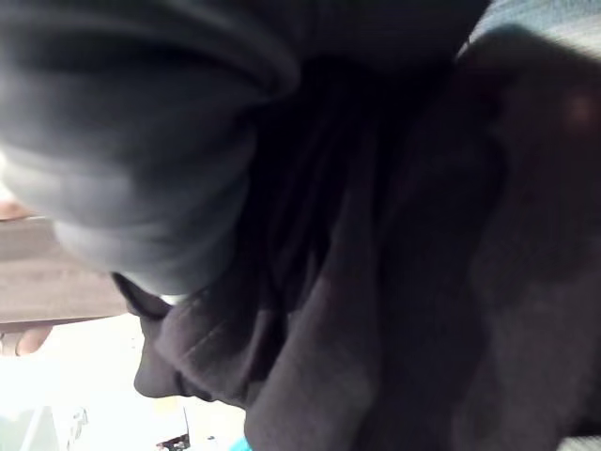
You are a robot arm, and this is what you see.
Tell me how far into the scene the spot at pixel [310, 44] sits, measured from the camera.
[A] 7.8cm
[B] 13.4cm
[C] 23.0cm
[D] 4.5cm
A
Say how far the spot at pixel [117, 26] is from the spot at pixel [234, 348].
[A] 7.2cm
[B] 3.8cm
A
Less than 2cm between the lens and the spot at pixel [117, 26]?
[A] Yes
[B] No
B
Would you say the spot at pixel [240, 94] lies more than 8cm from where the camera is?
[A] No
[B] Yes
A
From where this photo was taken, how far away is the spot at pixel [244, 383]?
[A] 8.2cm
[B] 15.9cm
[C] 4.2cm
A
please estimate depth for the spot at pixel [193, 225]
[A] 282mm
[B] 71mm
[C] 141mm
B
